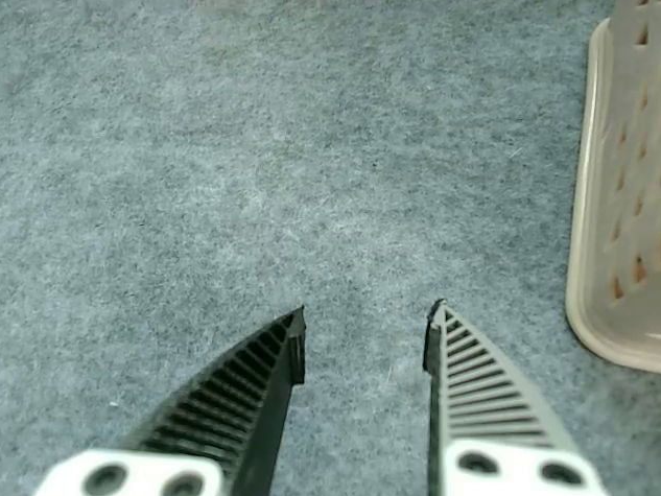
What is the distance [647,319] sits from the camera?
126 millimetres

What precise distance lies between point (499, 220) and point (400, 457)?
8.8 cm

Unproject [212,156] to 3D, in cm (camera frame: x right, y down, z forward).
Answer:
(-5.2, -4.0, 20.7)

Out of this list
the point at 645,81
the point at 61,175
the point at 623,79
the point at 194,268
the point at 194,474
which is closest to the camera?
the point at 194,474

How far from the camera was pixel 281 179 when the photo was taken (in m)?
0.196

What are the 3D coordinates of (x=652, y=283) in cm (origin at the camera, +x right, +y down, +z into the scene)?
(7.6, 0.8, 11.1)

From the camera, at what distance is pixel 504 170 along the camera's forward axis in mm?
178

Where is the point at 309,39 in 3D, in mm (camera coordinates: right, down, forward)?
(-10, -98, 222)

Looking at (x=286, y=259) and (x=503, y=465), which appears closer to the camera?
(x=503, y=465)

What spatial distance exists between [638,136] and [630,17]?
0.055m

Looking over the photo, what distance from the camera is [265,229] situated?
18.8 cm

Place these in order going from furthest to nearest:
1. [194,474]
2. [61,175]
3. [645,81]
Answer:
[61,175]
[645,81]
[194,474]

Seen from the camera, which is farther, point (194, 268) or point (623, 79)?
point (194, 268)

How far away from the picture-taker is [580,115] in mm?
181

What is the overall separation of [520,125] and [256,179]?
0.107m

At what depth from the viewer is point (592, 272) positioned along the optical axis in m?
0.150

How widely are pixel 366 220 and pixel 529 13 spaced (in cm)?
11.7

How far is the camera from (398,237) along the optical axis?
0.578 feet

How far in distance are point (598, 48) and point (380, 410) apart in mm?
160

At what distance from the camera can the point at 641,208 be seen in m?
0.122

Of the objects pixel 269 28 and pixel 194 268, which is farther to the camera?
pixel 269 28

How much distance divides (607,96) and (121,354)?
203 mm

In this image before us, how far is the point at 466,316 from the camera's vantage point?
16.1 cm
